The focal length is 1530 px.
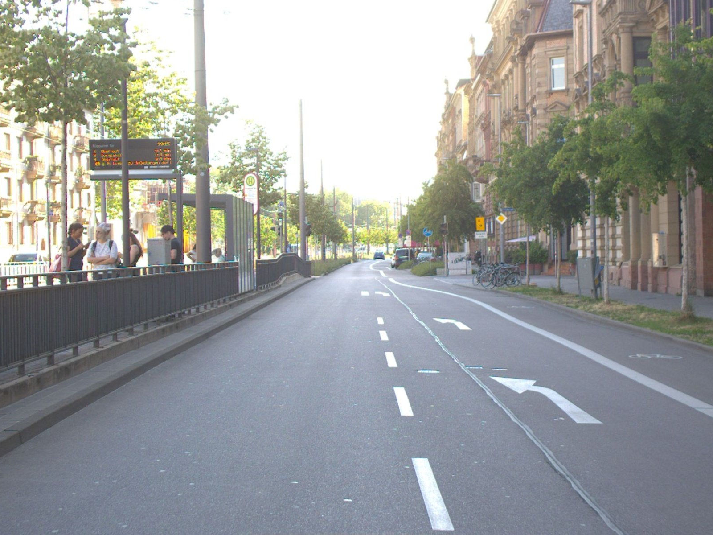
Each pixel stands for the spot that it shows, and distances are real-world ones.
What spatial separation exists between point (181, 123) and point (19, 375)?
1859 centimetres

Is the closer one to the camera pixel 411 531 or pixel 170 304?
pixel 411 531

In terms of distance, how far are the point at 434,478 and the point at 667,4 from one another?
38.3 meters

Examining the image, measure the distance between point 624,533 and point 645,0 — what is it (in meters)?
41.6

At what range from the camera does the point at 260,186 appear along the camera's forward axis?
4959 centimetres

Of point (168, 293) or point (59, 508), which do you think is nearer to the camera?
point (59, 508)

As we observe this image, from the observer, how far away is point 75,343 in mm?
16682

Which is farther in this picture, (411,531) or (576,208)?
(576,208)

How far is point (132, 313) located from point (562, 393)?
6490 mm

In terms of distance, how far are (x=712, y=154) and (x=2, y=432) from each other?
74.5 ft

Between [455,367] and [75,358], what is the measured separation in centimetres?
581

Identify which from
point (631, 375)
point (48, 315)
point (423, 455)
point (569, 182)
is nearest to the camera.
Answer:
point (423, 455)

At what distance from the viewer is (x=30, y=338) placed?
571 inches

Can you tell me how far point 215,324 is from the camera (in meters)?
28.4

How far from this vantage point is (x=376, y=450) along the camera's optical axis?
1199 centimetres

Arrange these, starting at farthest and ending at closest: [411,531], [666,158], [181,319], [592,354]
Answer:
[666,158]
[181,319]
[592,354]
[411,531]

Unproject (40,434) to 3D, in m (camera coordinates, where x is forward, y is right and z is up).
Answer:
(12.03, -2.49, -1.31)

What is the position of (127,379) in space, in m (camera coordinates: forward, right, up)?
(16.62, -2.50, -1.21)

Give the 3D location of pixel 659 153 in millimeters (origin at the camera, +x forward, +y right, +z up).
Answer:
(30263, 6004, 2236)

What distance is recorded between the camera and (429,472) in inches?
430

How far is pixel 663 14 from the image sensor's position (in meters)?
47.0

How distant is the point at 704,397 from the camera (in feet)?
55.8

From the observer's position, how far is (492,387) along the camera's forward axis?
17735mm
